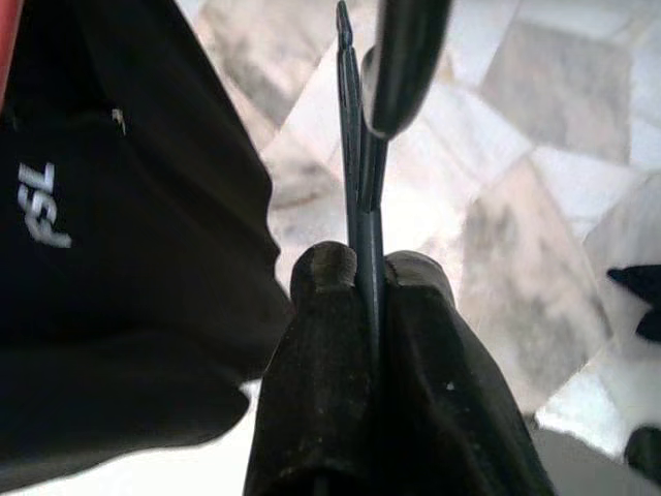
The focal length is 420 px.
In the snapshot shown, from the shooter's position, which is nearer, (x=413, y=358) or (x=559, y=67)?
(x=413, y=358)

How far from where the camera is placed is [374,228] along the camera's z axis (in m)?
0.08

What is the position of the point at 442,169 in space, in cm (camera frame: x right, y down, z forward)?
(19.4, -14.2, 76.1)

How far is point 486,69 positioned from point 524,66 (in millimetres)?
71

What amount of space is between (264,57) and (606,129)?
2.187 feet

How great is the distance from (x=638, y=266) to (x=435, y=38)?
2.585ft

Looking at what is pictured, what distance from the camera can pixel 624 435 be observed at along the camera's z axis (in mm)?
637

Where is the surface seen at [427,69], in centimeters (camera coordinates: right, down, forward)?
(1.5, -2.8, 6.6)

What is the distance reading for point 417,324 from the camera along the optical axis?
6.5 centimetres

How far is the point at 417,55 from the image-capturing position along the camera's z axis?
0.206 feet

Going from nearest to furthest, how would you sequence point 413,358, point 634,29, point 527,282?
point 413,358 → point 527,282 → point 634,29

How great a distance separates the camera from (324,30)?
2.828 ft

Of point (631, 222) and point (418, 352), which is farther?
point (631, 222)

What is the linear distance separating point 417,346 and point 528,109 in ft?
2.77

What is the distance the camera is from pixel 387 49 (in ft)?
0.21

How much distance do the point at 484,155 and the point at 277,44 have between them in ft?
1.56

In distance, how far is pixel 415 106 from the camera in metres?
0.07

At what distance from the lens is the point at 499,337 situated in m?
0.68

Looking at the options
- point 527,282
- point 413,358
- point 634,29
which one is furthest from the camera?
point 634,29

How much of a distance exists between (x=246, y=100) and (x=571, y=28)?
65.6 cm

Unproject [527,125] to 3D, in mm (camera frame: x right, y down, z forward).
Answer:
(353, -226, 772)

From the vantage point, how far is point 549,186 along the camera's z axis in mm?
738

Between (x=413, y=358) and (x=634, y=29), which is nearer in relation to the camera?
(x=413, y=358)
